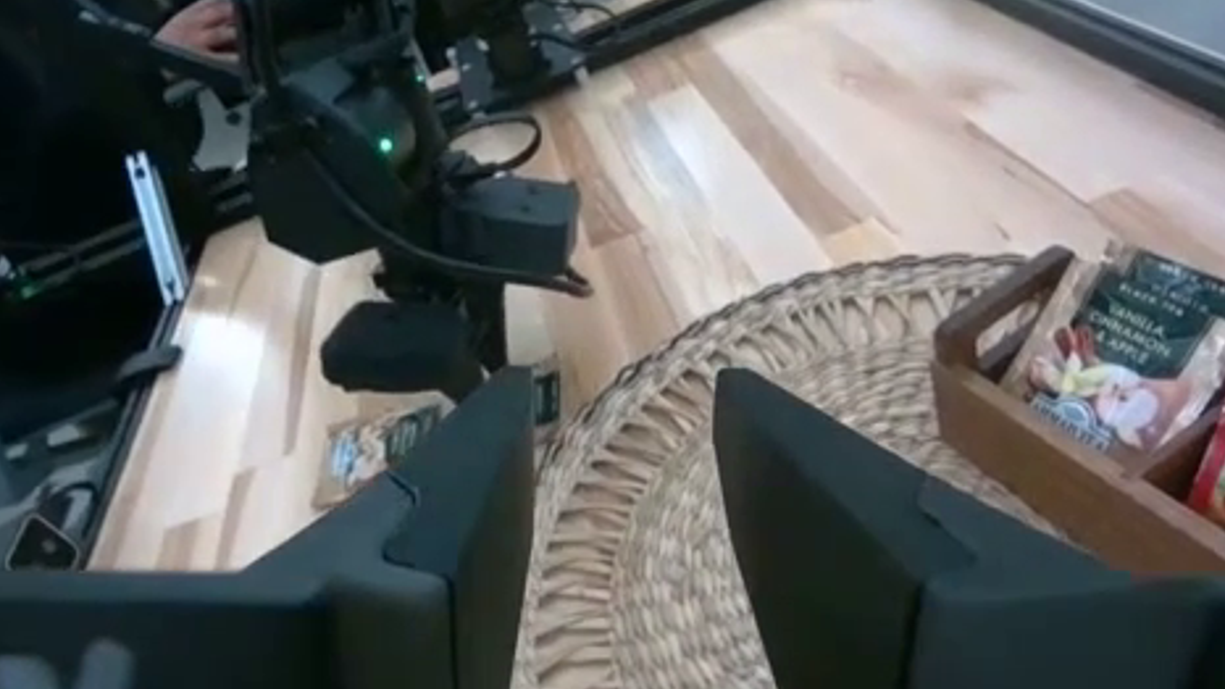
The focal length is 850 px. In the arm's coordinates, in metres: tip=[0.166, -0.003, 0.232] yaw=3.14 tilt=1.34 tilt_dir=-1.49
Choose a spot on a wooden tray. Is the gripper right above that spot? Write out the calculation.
Wooden tray: pixel (1105, 498)
Where the gripper would land: below the picture
Offset right in the picture ≈ 0.121 m
Offset up in the picture ≈ 0.110 m
Picture right, in the arm's axes = (cos(yaw), sin(yaw)) = (cos(3.14), sin(3.14)) = (-1.000, 0.002)
Picture up, in the arm's axes = (-sin(yaw), cos(yaw)) = (-0.002, -1.000)
Move = offset right · picture right + offset up · picture up = 0.121 · (-1.000, 0.002) + 0.110 · (-0.002, -1.000) = (-0.121, -0.110) m
Goal = tip + move = (0.166, -0.003) + (-0.121, -0.110) = (0.045, -0.113) m
Distance to move = √((-0.121)² + (-0.110)²) = 0.164 m
Lined up (within 0.02 m)? 0.164 ≥ 0.02, so no
